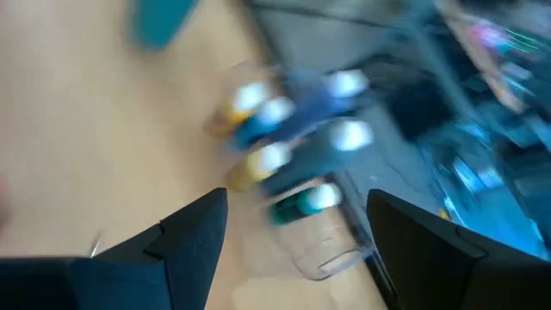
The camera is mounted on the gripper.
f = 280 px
Q1. Report the depth value at point column 436, row 59.
a. 2.52 m
b. 5.32 m
A1. a.

Q2. How far does point column 384, row 211 sit from point column 482, row 14?
a. 1.78 m
b. 5.03 m
c. 3.00 m
d. 8.46 m
A2. c.

Q3. Depth estimate for point column 167, row 94, please.
a. 0.36 m
b. 0.58 m
c. 0.14 m
d. 0.22 m
A3. a.

Q4. Could you check if point column 470, row 21 is closer to the camera than 1 m?
a. Yes
b. No
A4. b.

Q5. Is point column 46, row 269 nearer than 0.02 m to the camera or not?
a. Yes
b. No
A5. b.

Q6. What is the depth value of point column 384, row 211?
a. 0.06 m
b. 0.09 m
A6. b.

Q7. What's the camera depth reading for point column 381, row 150?
a. 1.38 m
b. 0.82 m
c. 2.33 m
d. 0.48 m
A7. c.

